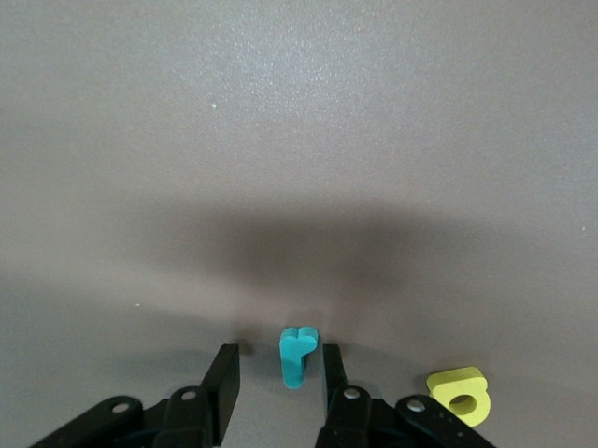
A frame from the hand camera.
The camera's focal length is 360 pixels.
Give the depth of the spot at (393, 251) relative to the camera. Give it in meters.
Around 0.151 m.
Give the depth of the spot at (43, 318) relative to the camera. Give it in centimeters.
Around 16.0 cm.
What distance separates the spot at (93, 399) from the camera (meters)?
Around 0.168 m.
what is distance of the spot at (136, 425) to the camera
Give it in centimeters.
Around 10.7 cm.
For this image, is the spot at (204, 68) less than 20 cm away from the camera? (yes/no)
Yes.
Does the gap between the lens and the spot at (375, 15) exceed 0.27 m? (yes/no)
No.
